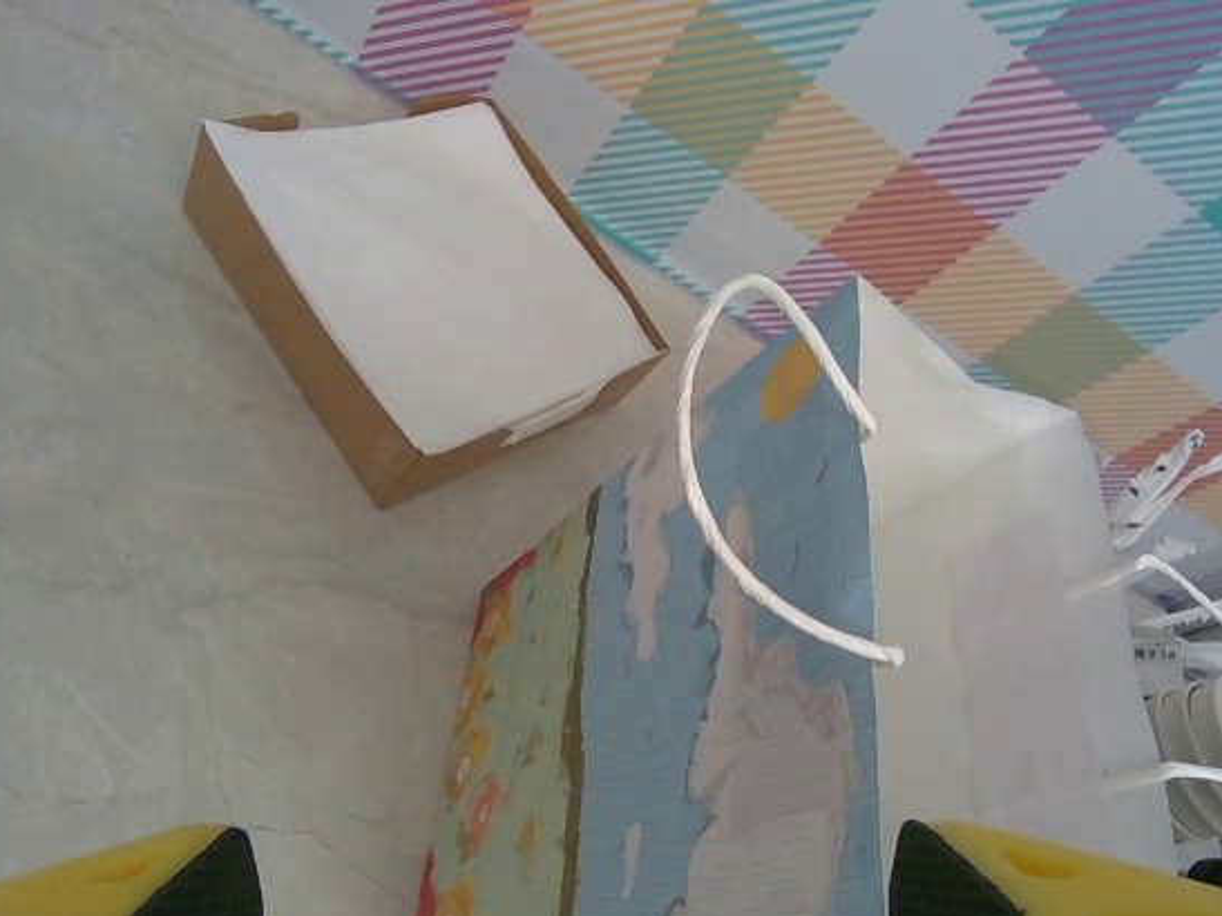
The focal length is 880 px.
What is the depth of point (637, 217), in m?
0.675
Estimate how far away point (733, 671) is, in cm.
24.3
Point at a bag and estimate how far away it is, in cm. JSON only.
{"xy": [686, 776], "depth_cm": 24.5}
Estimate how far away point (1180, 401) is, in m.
0.712
